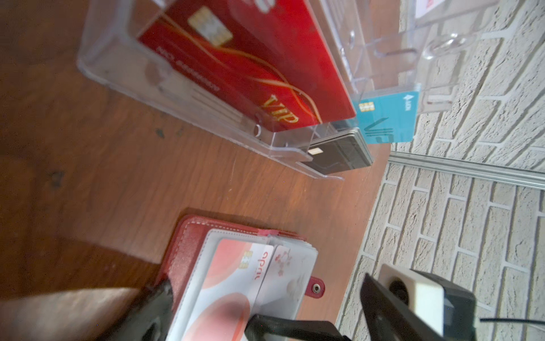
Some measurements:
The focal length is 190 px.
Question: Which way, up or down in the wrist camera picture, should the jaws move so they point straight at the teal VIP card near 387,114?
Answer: up

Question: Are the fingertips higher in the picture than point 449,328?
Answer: yes

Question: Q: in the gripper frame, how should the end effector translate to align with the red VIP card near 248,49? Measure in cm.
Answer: left 0.5, up 9.5

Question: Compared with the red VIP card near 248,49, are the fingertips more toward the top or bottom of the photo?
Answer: bottom

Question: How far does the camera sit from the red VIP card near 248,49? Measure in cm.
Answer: 6.1

